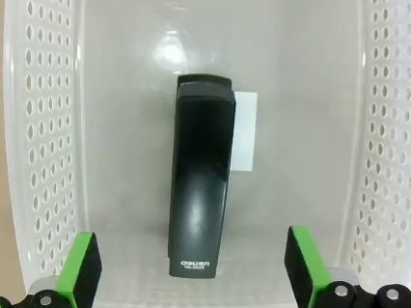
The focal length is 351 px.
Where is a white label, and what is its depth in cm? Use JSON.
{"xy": [245, 131], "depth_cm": 21.9}
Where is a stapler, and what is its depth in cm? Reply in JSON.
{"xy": [201, 174], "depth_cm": 17.3}
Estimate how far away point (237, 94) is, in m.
0.215
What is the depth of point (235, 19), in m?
0.207
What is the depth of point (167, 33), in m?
0.209
